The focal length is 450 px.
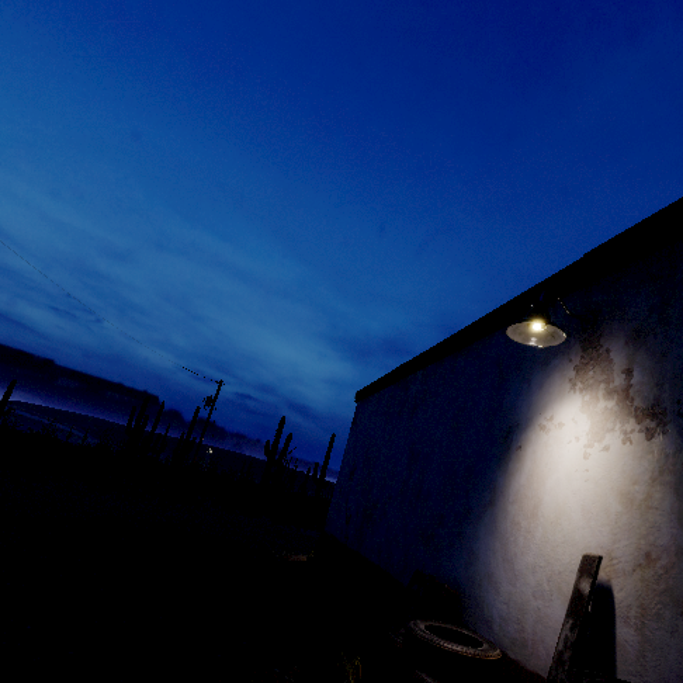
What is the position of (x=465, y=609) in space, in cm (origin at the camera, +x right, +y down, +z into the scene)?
(118, 255, 398)

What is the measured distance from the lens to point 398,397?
26.9 ft

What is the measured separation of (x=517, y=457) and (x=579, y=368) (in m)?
1.01

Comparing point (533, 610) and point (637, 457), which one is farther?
point (533, 610)

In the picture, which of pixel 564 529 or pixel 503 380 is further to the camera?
pixel 503 380

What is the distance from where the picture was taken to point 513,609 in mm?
3365

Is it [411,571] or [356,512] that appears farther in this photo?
[356,512]

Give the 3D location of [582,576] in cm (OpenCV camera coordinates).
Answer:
(159, 155, 271)

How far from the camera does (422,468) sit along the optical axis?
6.06 m

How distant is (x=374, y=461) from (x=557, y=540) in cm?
527

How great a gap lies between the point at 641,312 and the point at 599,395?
2.24ft

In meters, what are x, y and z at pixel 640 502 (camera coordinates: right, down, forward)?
(1.90, 1.02, 2.62)

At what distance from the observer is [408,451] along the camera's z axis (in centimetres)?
680

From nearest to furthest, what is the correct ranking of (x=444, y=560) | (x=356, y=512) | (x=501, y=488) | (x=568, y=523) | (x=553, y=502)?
(x=568, y=523) → (x=553, y=502) → (x=501, y=488) → (x=444, y=560) → (x=356, y=512)

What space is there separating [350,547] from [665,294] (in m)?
6.77

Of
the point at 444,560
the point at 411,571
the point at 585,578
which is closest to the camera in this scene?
the point at 585,578

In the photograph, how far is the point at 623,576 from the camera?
8.35ft

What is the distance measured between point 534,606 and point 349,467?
22.9 feet

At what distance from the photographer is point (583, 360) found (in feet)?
11.9

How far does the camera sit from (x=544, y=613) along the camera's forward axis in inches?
120

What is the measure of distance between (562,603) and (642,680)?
0.72m

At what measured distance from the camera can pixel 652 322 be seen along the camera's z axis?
3.05 m

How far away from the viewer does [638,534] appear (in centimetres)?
255
